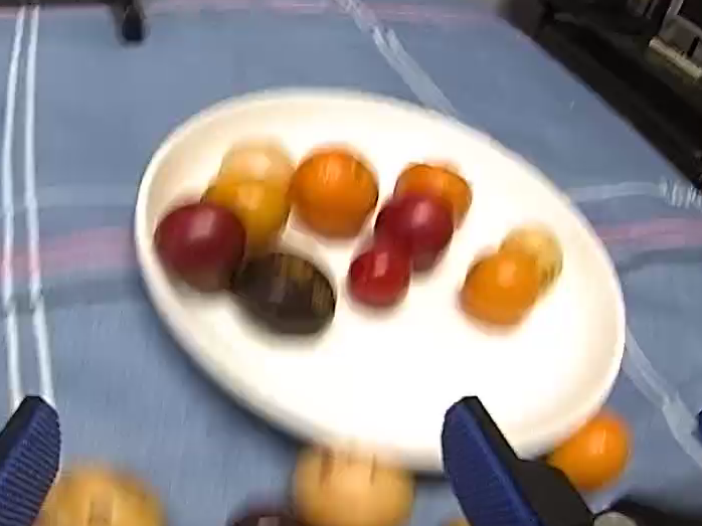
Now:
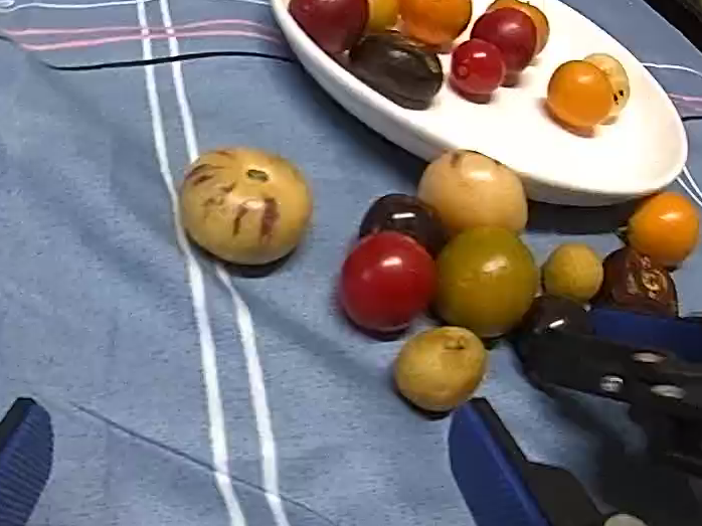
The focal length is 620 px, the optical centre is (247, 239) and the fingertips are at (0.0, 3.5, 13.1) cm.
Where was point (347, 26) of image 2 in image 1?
[223, 256]
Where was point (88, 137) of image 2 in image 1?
out of view
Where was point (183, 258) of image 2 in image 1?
out of view
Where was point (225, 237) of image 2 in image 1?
out of view
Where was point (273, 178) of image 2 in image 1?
[117, 515]
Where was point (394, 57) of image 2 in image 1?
[275, 292]
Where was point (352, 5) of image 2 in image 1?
[224, 236]
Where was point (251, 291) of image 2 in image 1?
out of view
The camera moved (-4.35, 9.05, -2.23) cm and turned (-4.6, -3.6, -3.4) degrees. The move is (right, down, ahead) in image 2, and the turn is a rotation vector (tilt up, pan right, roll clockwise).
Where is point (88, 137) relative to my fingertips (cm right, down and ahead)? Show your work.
Same point in image 1: out of view, so can't triangulate
Depth by eye ≈ 23.5 cm
Right of the camera ≈ -6.2 cm
Down from the camera ≈ -4.0 cm
From the fingertips = (right, down, depth) - fingertips = (-6.2, -4.0, 23.5) - (0.0, 3.5, 13.1) = (-6.2, -7.5, 10.4) cm
If I closed now, would that point be between the fingertips? no
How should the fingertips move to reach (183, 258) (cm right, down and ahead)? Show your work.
Same point in image 1: out of view, so can't triangulate
Depth by eye ≈ 20.7 cm
Right of the camera = (x - centre x) · depth / focal length = (183 - 247) · 20.7 / 620 = -2.1 cm
Down from the camera = (y - centre y) · depth / focal length = (258 - 239) · 20.7 / 620 = 0.6 cm
From the fingertips = (right, down, depth) - fingertips = (-2.1, 0.6, 20.7) - (0.0, 3.5, 13.1) = (-2.1, -2.9, 7.6) cm
If I closed now, would that point be between the fingertips? no
